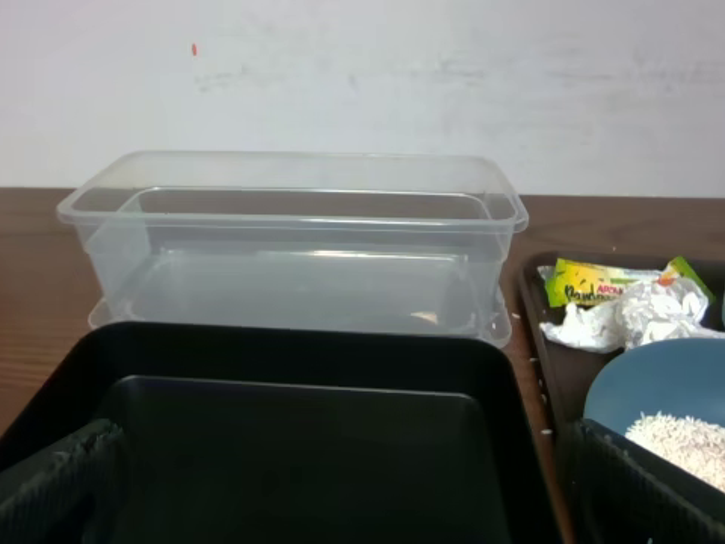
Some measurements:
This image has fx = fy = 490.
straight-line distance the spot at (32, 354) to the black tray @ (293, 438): 21.8 cm
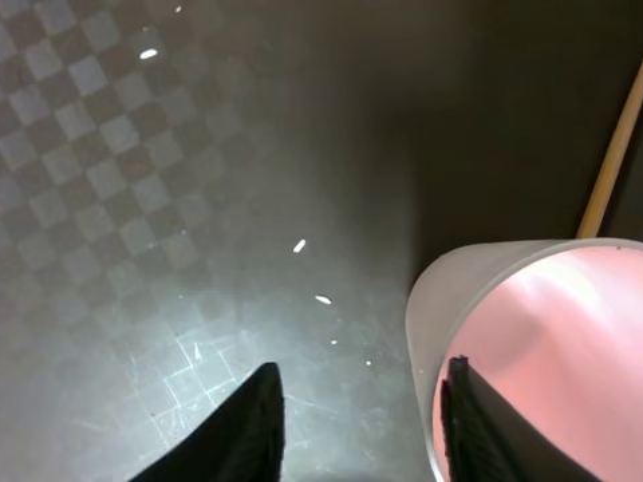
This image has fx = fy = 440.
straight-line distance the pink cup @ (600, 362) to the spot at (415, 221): 8.1 cm
